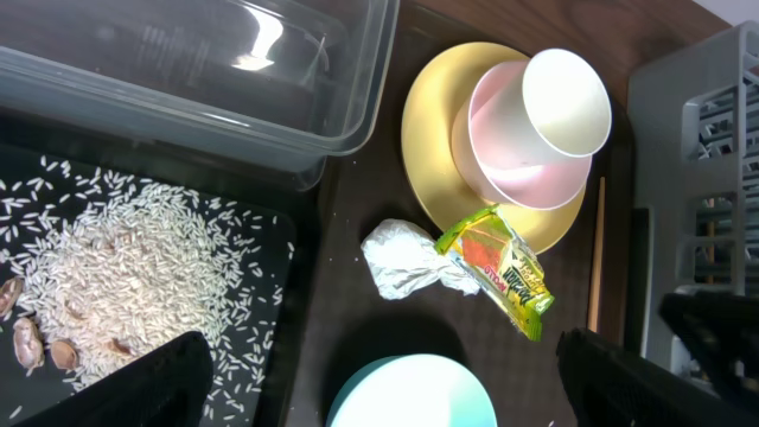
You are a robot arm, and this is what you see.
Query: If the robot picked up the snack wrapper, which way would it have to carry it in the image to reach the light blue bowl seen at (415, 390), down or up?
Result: down
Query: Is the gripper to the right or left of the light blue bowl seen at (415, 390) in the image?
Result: left
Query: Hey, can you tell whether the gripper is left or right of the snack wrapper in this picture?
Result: left
